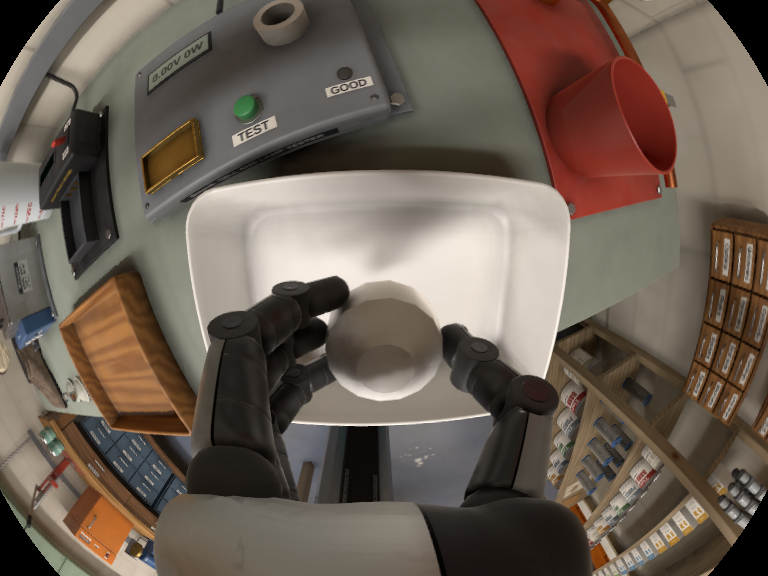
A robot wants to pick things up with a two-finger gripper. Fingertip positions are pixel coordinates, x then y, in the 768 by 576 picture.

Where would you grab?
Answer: [[167, 127], [176, 193]]

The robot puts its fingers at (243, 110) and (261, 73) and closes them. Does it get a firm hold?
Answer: No

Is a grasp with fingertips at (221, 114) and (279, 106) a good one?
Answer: Yes

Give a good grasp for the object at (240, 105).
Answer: [[233, 128], [266, 91]]

